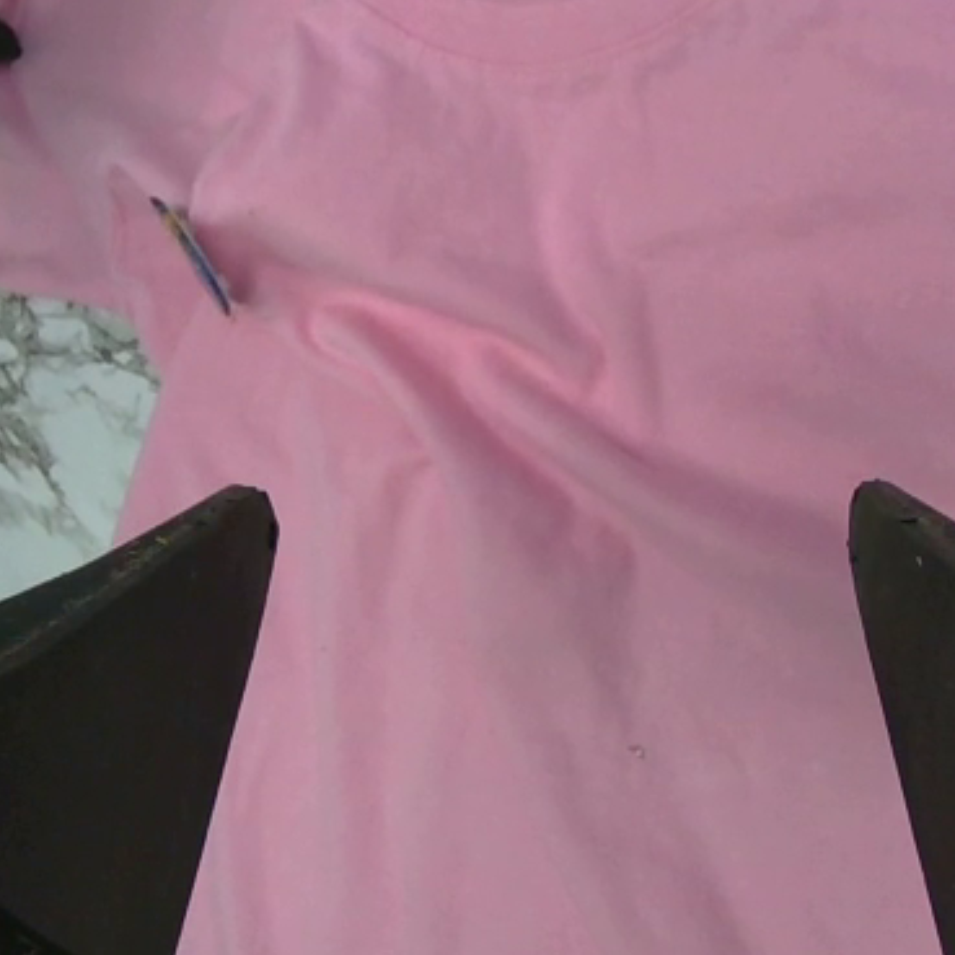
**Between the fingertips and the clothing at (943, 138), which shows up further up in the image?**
the clothing at (943, 138)

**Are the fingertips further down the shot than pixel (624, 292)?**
yes

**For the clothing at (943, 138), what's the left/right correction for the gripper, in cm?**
10 right

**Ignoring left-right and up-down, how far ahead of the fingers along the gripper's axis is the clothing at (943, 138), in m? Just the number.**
0.13

